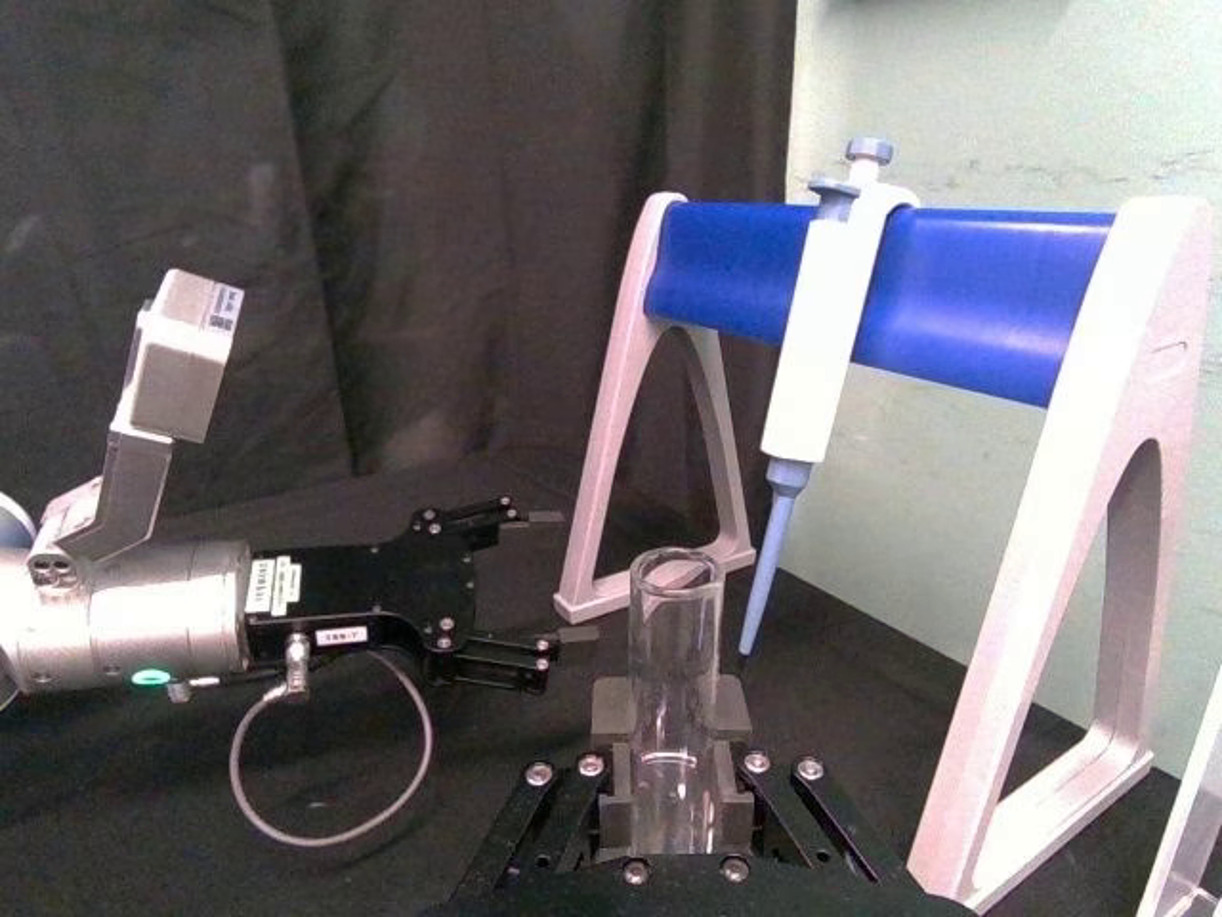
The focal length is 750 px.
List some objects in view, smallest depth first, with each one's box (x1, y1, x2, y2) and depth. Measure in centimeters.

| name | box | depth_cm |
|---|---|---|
| blue and white rack | [556, 176, 1211, 909] | 24.6 |
| white and blue pipette | [739, 138, 918, 655] | 30.8 |

